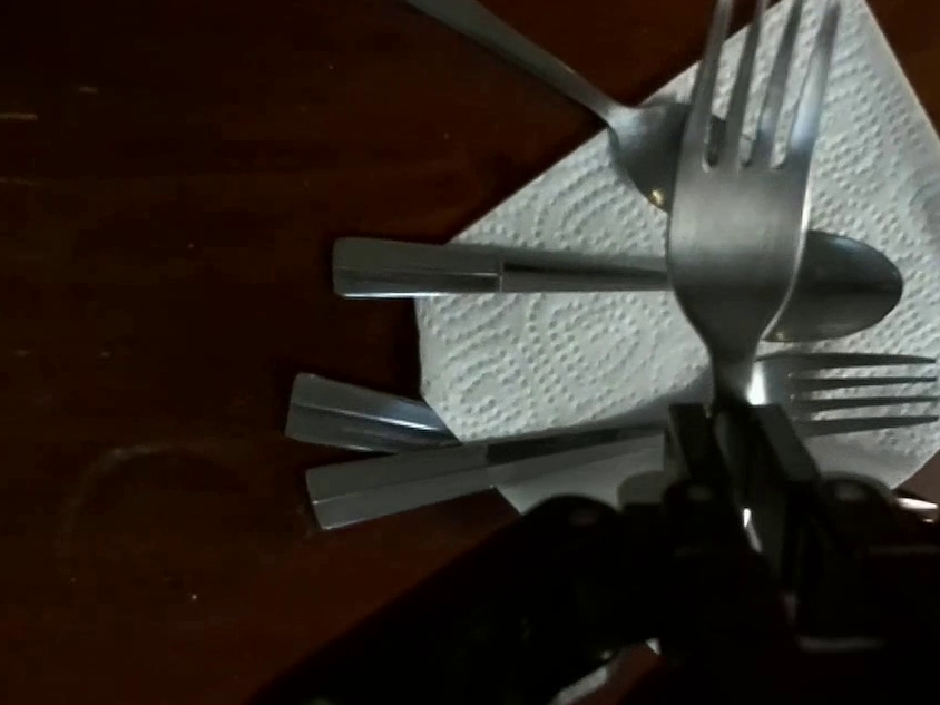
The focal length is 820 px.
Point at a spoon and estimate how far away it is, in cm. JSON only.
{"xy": [645, 127], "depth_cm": 22.7}
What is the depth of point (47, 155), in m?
0.205
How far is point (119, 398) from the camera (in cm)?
22.0
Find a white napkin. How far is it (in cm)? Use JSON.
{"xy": [536, 361], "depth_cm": 23.4}
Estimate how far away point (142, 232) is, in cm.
21.3
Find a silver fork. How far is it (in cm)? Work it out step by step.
Pixel: (738, 194)
Endpoints: (675, 184), (809, 203)
Span in pixels = √((809 - 675)² + (203 - 184)²) = 135 px
Real span ≈ 3.1 cm
Distance from the camera = focal length · real span / span in pixels = 820 · 3.1 / 135 = 18.8 cm
